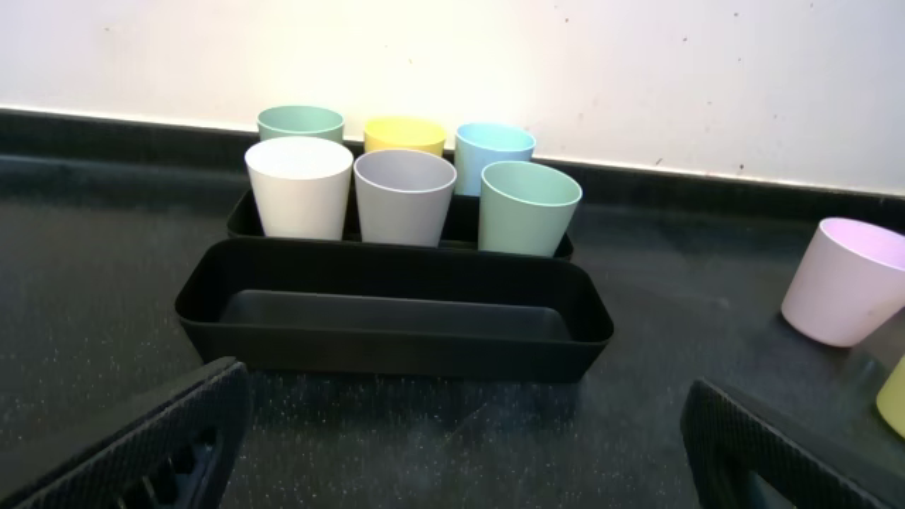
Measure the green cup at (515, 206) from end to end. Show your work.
Real size ≈ 6.7 cm
Edge pixels: (480, 203), (573, 212)
Size in pixels = √((573 − 480)² + (212 − 203)²) = 93 px
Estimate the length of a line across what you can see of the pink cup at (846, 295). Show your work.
Real size ≈ 10.2 cm
Edge pixels: (825, 342), (878, 226)
Size in pixels = √((878 − 825)² + (342 − 226)²) = 128 px
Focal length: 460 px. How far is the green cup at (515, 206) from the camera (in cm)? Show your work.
Depth = focal length × real size / size in pixels = 460 × 6.7 / 93 = 33.1 cm
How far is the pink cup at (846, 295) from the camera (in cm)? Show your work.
Depth = focal length × real size / size in pixels = 460 × 10.2 / 128 = 36.7 cm
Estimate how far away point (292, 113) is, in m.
0.422
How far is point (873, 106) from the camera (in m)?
0.492
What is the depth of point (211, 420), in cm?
8.4
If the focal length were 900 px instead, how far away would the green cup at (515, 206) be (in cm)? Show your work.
Depth = focal length × real size / size in pixels = 900 × 6.7 / 93 = 64.8 cm
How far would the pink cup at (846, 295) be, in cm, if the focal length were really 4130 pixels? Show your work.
Depth = focal length × real size / size in pixels = 4130 × 10.2 / 128 = 329.1 cm
